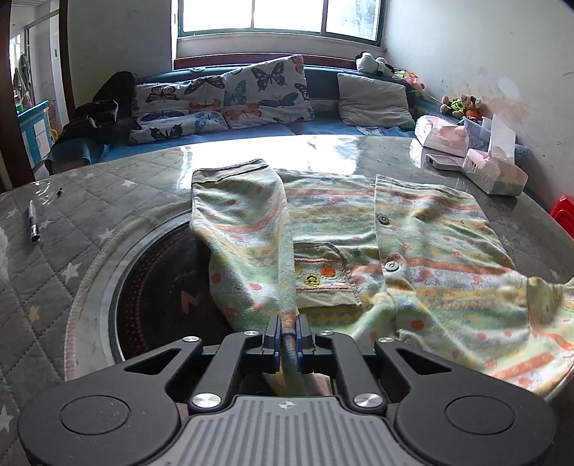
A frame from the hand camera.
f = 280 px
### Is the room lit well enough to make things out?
Yes, bright with daylight

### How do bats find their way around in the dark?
Many bats use echolocation, making high-pitched calls and listening for the echoes.

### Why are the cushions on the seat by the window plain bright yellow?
They aren't yellow; they are pale grey or white, and some have a dark pattern.

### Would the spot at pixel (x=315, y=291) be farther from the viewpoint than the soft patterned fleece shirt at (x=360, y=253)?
No.

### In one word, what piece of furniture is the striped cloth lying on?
Table

